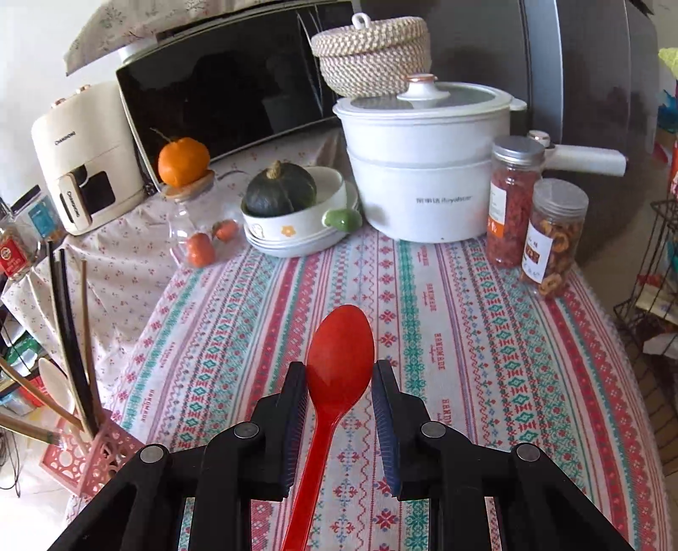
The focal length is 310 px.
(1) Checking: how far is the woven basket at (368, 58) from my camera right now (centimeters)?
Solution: Approximately 31.8 cm.
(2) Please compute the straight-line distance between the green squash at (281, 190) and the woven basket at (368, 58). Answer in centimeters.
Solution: 21.3 cm or so.
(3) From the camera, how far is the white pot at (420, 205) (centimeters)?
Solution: That's 35.0 cm.
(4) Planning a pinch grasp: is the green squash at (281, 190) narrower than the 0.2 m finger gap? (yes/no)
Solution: yes
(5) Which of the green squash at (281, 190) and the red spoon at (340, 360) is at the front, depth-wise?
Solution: Should be the red spoon.
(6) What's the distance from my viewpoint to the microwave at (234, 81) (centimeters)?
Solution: The depth is 44.8 cm.
